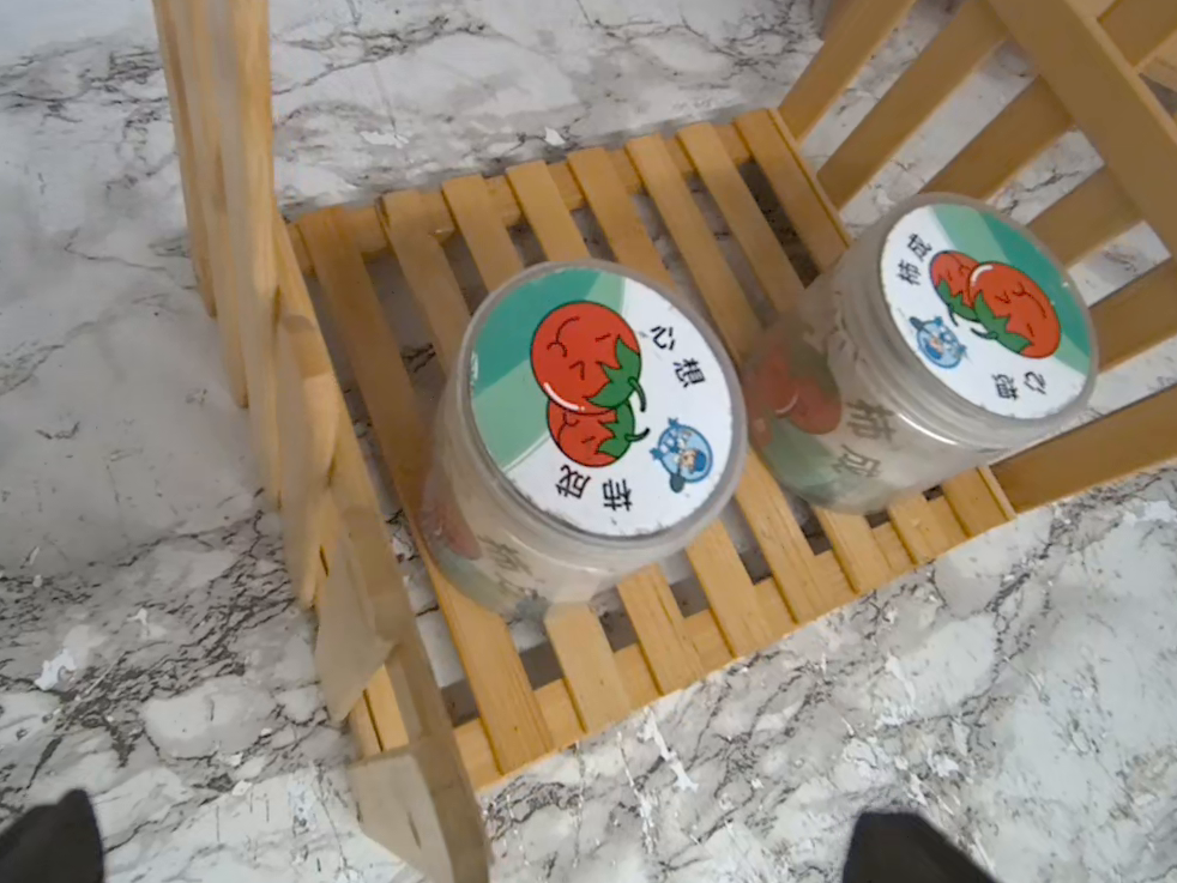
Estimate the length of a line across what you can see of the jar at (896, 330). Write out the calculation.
Actual size: about 7.8 cm
Endpoints: (855, 243), (964, 470)
Size in pixels = sqrt((964 - 855)^2 + (470 - 243)^2) = 252 px
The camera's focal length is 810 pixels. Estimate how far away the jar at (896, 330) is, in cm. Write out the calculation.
Depth = focal length * actual size / size in pixels = 810 * 7.8 / 252 = 25.1 cm
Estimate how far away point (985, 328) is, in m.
0.256
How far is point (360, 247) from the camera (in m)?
0.331
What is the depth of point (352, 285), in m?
0.320
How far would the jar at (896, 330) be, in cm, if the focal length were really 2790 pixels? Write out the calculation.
Depth = focal length * actual size / size in pixels = 2790 * 7.8 / 252 = 86.4 cm
